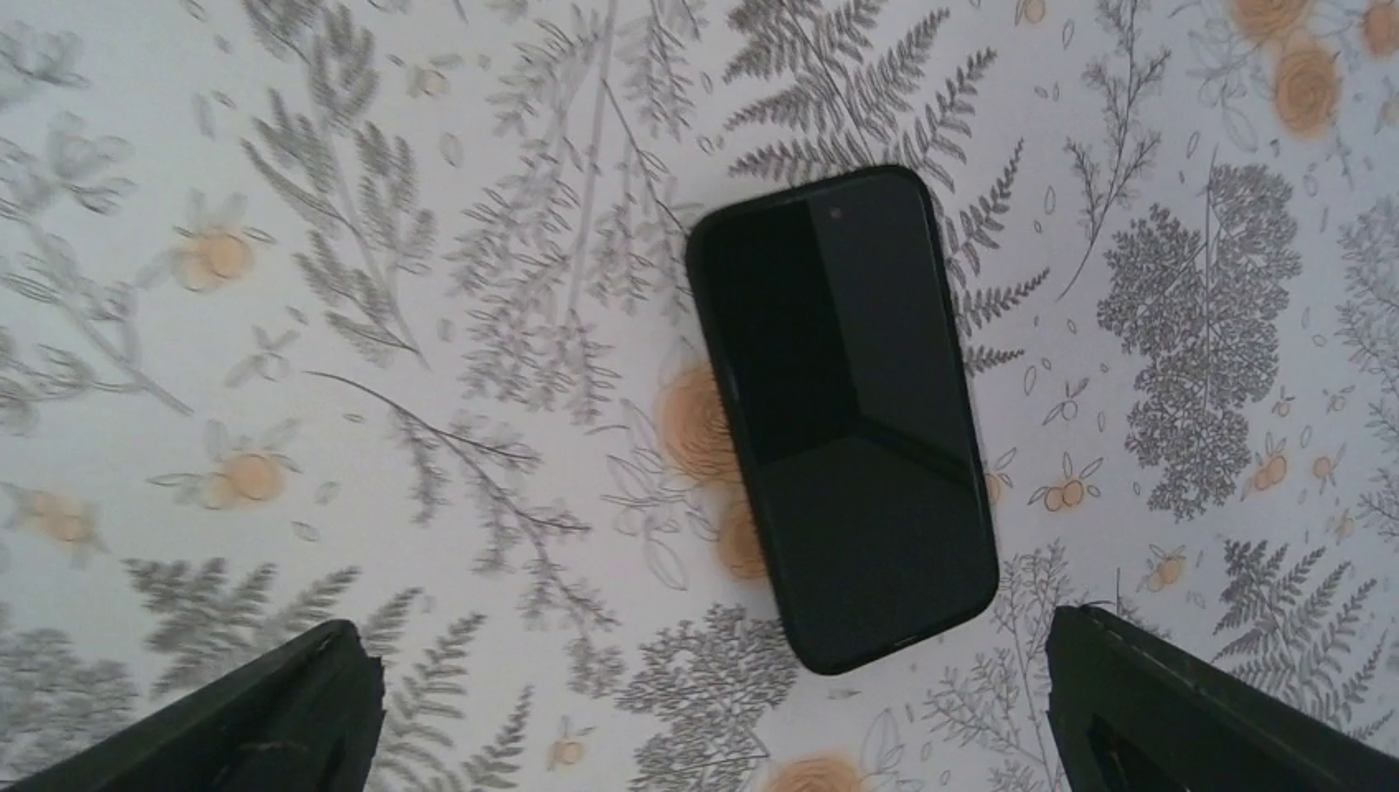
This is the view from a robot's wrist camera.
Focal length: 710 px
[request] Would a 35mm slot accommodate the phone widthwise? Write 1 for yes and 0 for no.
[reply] 0
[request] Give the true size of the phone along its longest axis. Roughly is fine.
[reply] 149mm
